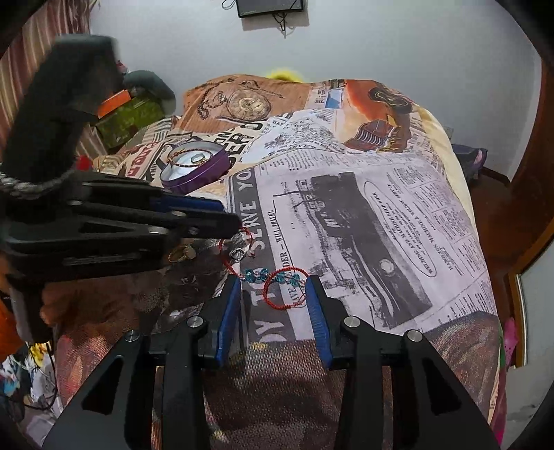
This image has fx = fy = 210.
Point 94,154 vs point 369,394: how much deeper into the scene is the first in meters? Approximately 1.209 meters
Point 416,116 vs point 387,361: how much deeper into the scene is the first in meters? Approximately 0.360 meters
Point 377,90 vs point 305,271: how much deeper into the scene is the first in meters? Approximately 0.359 meters
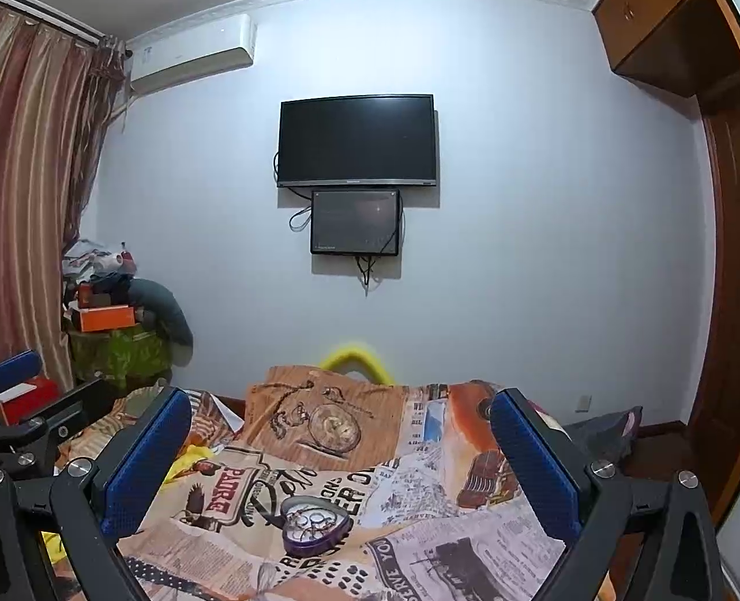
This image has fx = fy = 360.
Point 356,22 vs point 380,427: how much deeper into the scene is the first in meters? Approximately 0.597 meters
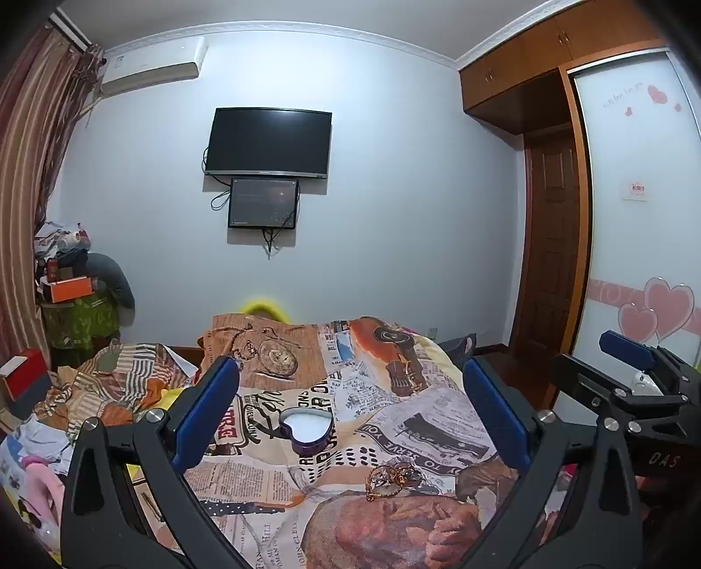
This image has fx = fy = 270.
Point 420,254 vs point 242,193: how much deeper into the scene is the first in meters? Approximately 0.442 meters
